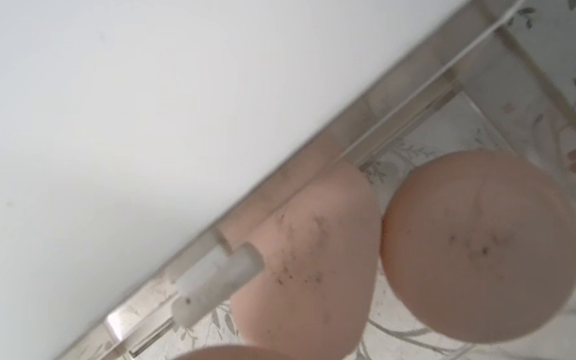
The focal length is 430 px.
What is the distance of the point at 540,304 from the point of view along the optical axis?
0.380 feet

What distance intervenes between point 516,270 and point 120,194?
0.101m

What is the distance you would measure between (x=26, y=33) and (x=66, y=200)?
0.079ft

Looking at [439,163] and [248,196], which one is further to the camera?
[439,163]

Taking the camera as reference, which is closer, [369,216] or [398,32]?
[398,32]

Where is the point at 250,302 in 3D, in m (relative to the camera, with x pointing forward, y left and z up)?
(0.122, 0.011, -0.033)

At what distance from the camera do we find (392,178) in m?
0.193

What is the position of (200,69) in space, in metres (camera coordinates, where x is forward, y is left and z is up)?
(0.057, 0.012, 0.013)

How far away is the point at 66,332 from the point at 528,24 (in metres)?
0.196

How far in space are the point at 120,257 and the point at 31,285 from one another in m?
0.016

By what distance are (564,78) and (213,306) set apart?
17.0 centimetres

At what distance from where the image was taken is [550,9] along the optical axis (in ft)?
0.611

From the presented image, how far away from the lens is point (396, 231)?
0.397 feet

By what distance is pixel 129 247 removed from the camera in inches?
2.28

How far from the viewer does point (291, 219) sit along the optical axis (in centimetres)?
11.9

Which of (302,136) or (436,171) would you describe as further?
(436,171)

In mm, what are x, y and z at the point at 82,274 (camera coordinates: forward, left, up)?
(59, 30, -13)

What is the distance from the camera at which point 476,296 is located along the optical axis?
0.117 m

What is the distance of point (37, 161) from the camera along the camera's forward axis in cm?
6.1

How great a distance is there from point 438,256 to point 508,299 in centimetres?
1.9

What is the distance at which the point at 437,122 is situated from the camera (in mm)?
191
